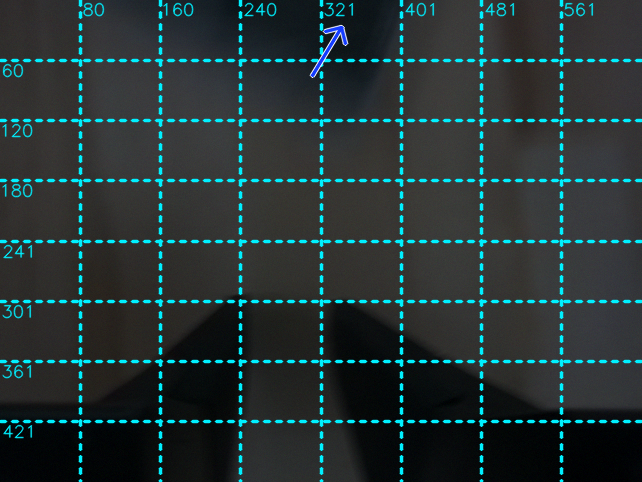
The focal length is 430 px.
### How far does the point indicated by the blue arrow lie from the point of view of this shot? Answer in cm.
Approximately 11.8cm.

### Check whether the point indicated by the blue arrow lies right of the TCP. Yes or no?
yes

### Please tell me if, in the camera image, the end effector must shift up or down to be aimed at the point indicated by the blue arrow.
Nudge it up.

